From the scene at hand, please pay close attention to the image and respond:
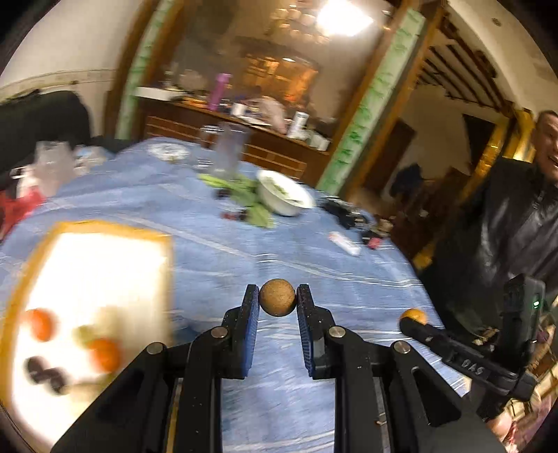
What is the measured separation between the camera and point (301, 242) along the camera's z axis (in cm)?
45.4

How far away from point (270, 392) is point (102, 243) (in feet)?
0.927

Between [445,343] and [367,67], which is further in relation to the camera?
[367,67]

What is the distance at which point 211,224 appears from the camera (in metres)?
0.362

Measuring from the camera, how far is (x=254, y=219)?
1.468 ft

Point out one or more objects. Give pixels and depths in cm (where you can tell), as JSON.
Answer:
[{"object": "clear jug", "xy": [228, 150]}, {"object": "man", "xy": [516, 223]}, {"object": "small round brown fruit", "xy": [278, 297], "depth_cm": 11.0}]

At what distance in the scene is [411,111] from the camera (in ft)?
9.861

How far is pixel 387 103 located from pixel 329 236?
45.70 inches

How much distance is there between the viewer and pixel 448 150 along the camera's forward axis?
8.747 ft

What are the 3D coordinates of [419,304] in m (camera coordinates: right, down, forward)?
(0.359, 0.177, 0.437)

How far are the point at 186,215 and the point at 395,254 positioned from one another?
57.1cm

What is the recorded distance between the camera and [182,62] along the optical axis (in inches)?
36.80

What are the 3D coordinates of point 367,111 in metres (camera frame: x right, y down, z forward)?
(0.581, -0.797, 1.134)

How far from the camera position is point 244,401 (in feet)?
0.549

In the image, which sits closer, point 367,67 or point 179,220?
point 179,220

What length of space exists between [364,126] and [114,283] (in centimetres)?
147.9

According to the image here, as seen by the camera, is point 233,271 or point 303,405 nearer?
point 303,405

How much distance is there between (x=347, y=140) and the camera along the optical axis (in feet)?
4.137
